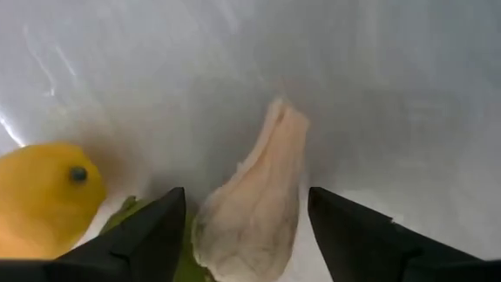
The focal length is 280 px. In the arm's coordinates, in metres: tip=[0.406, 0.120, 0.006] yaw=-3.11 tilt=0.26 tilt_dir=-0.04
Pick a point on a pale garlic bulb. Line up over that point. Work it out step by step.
Pale garlic bulb: at (246, 219)
Going straight down, the gripper lands at: (250, 200)
Offset right in the image: about 0.001 m
Offset up in the image: about 0.003 m
Image right, in the arm's axes = (cos(yaw), sin(yaw)) = (cos(-3.11), sin(-3.11)) = (-1.000, -0.032)
Image up, in the arm's axes = (-sin(yaw), cos(yaw)) = (0.032, -1.000)
Move = offset right * image right + offset up * image up = 0.001 * (-1.000, -0.032) + 0.003 * (0.032, -1.000) = (-0.001, -0.003) m
New position = tip + move = (0.406, 0.120) + (-0.001, -0.003) = (0.405, 0.117) m
Distance to move = sqrt((-0.001)^2 + (-0.003)^2) = 0.003 m
Lined up before the move (within 0.02 m)? 0.003 < 0.02, so yes
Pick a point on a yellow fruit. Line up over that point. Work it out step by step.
Yellow fruit: at (25, 204)
Going straight down, the gripper lands at: (250, 200)
Offset right in the image: about -0.073 m
Offset up in the image: about 0.005 m
Image right, in the arm's axes = (cos(yaw), sin(yaw)) = (cos(-3.11), sin(-3.11)) = (-1.000, -0.032)
Image up, in the arm's axes = (-sin(yaw), cos(yaw)) = (0.032, -1.000)
Move = offset right * image right + offset up * image up = -0.073 * (-1.000, -0.032) + 0.005 * (0.032, -1.000) = (0.073, -0.003) m
New position = tip + move = (0.406, 0.120) + (0.073, -0.003) = (0.479, 0.117) m
Distance to move = sqrt(0.073^2 + (-0.003)^2) = 0.073 m
Lined up before the move (within 0.02 m)? 0.073 >= 0.02, so no
